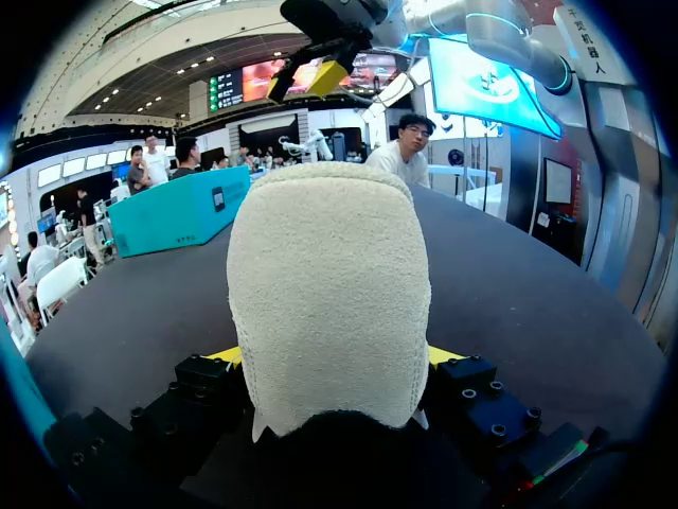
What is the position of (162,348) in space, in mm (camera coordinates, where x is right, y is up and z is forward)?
(-156, -79, 144)

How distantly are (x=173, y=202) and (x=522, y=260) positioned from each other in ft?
1.985

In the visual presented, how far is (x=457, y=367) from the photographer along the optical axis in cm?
7.1

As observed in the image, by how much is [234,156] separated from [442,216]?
12.744 feet

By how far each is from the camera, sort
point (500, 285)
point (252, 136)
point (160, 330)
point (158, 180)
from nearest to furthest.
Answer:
point (160, 330) < point (500, 285) < point (158, 180) < point (252, 136)

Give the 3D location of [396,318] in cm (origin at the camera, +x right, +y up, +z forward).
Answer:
(1.7, -1.7, 6.1)

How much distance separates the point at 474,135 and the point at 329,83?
3.775 metres

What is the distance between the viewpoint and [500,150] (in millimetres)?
2119

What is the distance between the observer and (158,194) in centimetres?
32.6

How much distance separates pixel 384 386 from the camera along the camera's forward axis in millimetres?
59

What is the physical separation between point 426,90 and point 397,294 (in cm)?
566.2

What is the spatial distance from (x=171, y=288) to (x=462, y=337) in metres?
0.331

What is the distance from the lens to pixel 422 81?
3.571 m

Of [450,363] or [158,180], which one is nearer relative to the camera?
[450,363]

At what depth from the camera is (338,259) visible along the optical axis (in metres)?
0.060

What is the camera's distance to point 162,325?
173 millimetres

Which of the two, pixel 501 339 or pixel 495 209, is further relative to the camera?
pixel 495 209

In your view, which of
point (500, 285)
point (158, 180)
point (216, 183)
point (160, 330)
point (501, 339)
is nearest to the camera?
point (501, 339)

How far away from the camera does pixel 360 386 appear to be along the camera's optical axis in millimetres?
58

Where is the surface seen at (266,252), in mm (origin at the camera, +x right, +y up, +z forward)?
(-20, 2, 61)

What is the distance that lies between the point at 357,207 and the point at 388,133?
635.5cm

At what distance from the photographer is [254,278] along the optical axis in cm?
6.1

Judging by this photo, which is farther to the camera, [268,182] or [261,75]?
[261,75]
